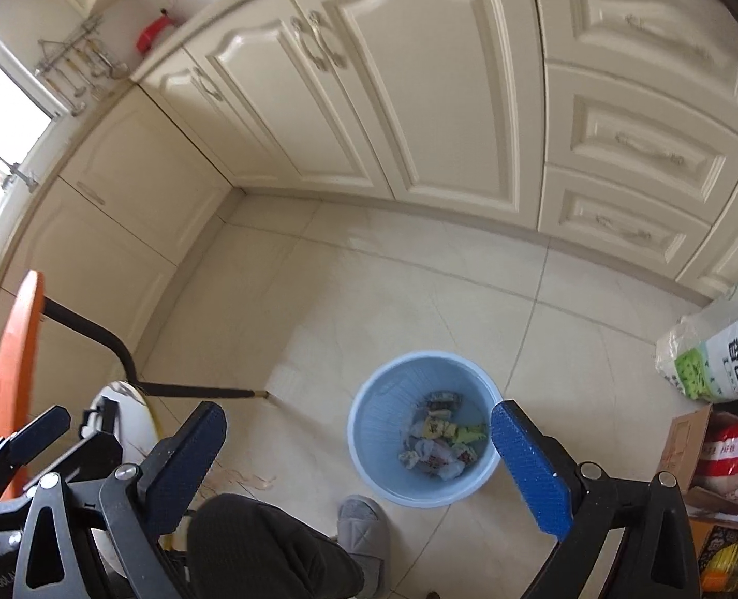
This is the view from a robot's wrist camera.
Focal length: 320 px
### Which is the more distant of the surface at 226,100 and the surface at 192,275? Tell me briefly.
The farther one is the surface at 192,275.

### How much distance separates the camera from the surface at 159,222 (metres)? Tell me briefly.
I'd say 1.034 metres.

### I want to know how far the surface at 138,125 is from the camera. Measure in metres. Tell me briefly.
The surface at 138,125 sits about 0.813 metres away.

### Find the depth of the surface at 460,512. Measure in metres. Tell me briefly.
Looks like 0.585 metres.

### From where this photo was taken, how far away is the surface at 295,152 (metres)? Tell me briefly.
Looks like 0.899 metres.

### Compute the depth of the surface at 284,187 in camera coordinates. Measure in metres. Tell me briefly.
1.146 metres.

